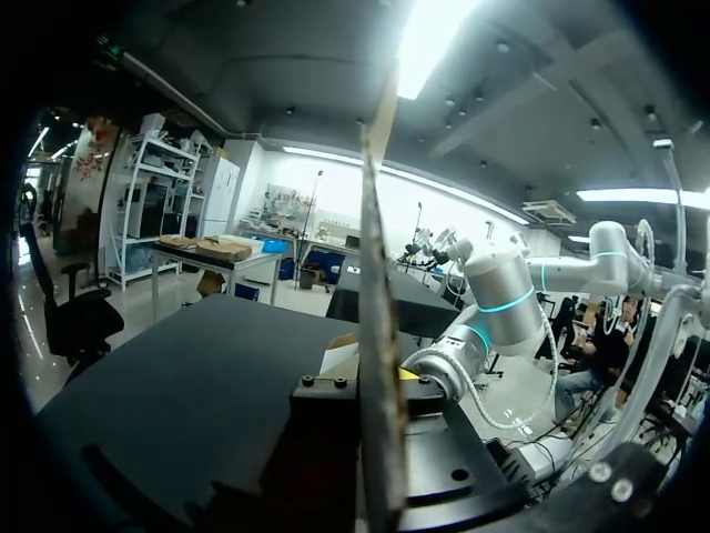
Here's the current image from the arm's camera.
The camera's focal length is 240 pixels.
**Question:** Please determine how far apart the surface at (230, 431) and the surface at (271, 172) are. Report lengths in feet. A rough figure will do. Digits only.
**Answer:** 17

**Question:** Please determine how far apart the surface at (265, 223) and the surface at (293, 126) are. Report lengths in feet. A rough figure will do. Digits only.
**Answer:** 7

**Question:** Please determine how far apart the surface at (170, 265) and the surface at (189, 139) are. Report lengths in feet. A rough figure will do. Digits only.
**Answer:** 6

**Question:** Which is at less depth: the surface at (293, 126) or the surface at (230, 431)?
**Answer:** surface at (230, 431)

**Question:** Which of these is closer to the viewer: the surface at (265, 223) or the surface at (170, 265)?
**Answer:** surface at (170, 265)

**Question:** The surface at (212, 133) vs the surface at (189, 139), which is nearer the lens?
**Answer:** surface at (189, 139)

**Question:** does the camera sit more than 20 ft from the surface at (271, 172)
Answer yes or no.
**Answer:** No.

